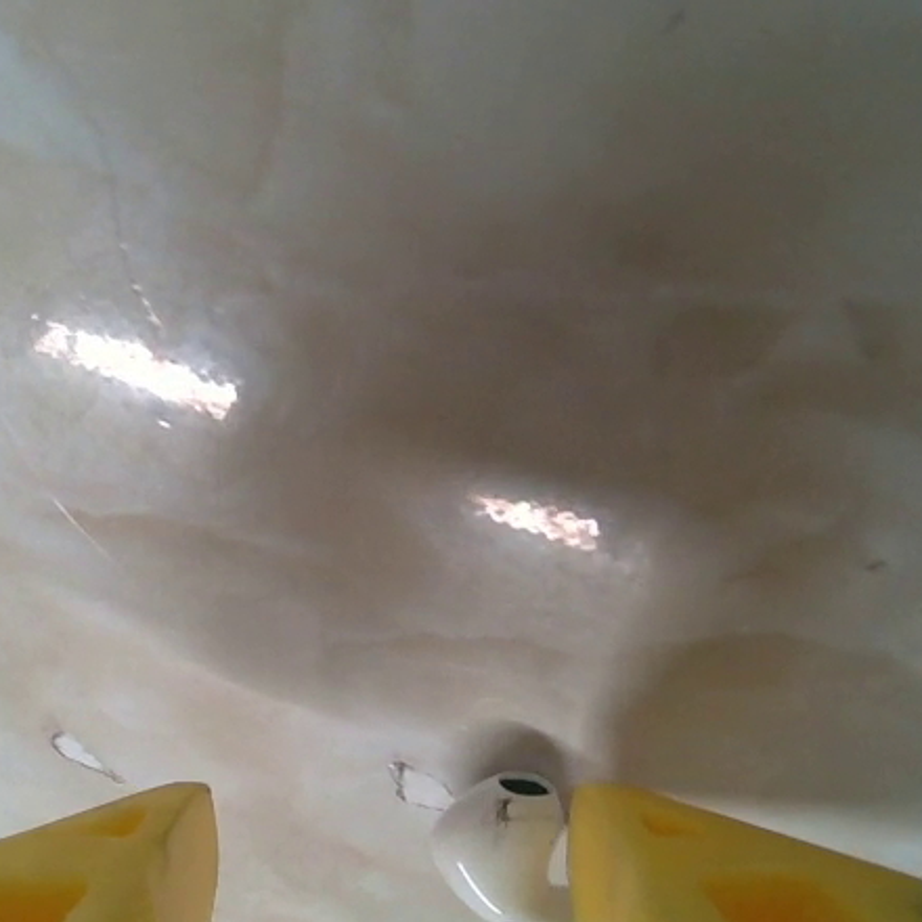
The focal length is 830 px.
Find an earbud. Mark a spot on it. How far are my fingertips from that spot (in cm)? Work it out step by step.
Where the fingertips would meet: pixel (393, 823), depth ≈ 9.3 cm
Earbud: pixel (497, 837), depth ≈ 9.3 cm
Ahead = object depth − fingertip depth = 9.3 − 9.3 = 0.0 cm
Right of the fingertips ≈ 1.2 cm
Down from the fingertips ≈ 0.1 cm
Total distance = √(ahead² + right² + down²) = √(0.0² + 1.2² + 0.1²) = 1.2 cm
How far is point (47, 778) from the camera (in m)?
0.125
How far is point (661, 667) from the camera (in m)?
0.086
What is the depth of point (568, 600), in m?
0.084
